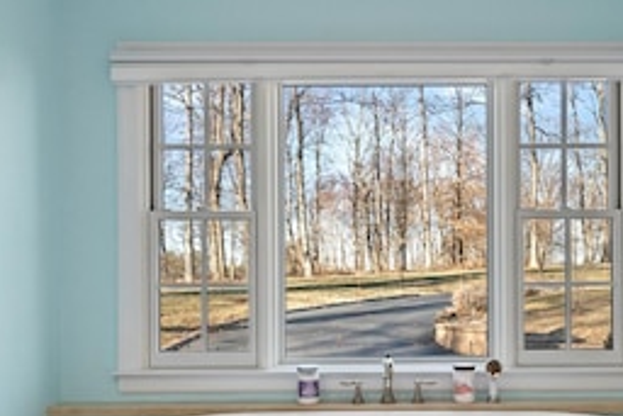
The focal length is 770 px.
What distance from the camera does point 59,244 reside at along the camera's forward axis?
3.35 metres

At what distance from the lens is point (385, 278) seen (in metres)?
3.45

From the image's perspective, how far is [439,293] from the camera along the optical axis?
3418mm

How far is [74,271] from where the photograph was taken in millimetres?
3348

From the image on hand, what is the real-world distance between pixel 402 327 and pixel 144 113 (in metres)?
1.47

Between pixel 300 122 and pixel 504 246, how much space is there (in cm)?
107

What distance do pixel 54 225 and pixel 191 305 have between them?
2.14 feet

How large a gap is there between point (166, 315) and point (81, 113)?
93 centimetres

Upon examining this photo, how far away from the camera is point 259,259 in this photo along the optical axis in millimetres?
3390

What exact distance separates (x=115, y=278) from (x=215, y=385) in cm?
63

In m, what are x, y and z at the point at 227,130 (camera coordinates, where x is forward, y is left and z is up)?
(3.46, 0.36, 0.33)

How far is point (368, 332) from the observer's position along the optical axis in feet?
11.2

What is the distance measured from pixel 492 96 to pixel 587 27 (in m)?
0.49

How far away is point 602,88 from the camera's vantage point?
3375mm

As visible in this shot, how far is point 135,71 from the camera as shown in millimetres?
3367

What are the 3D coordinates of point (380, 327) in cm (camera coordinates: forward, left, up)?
(344, -32, -55)

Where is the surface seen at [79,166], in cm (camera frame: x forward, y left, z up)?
(340, 98, 16)

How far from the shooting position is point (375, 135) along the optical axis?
3.50 m
